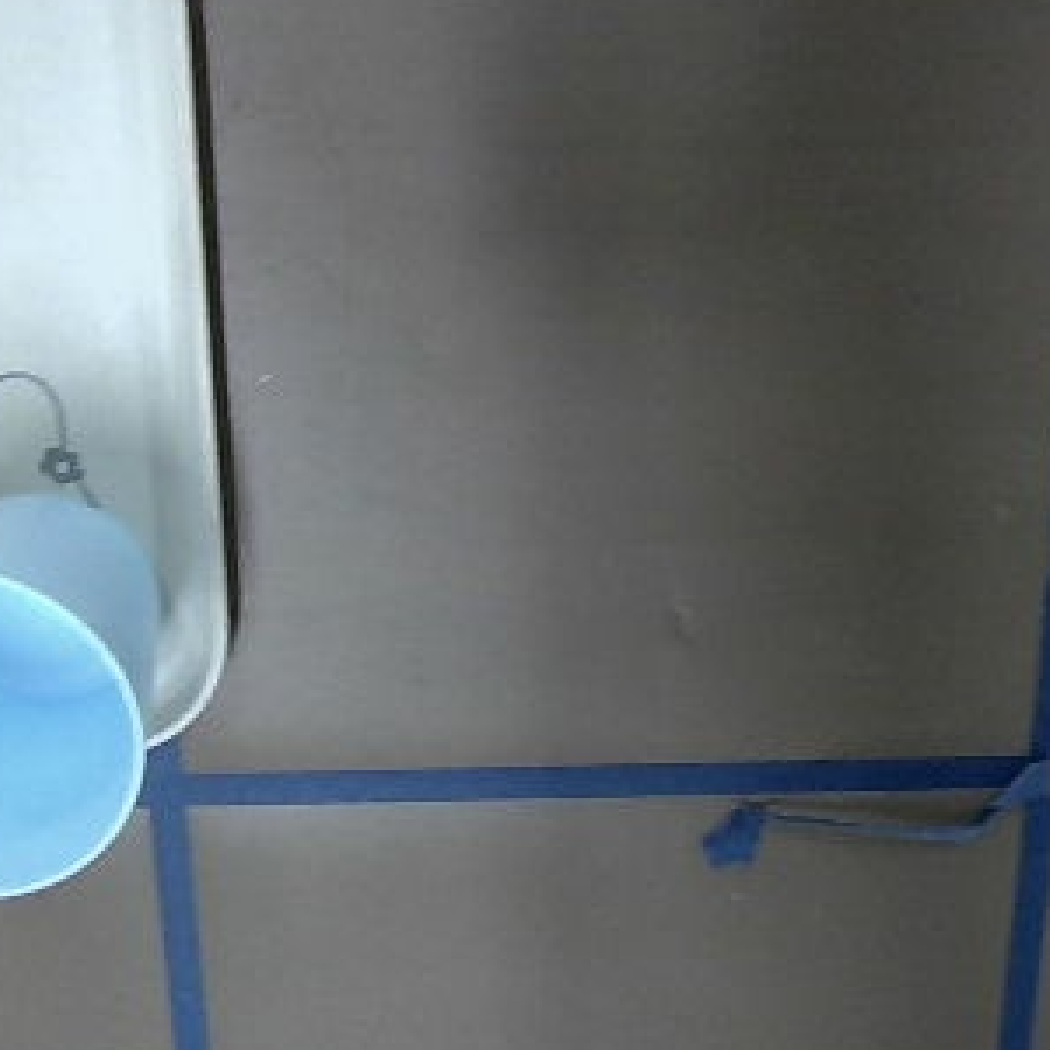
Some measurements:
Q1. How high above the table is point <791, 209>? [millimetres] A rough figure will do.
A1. about 0 mm

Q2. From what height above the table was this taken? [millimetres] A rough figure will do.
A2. about 391 mm

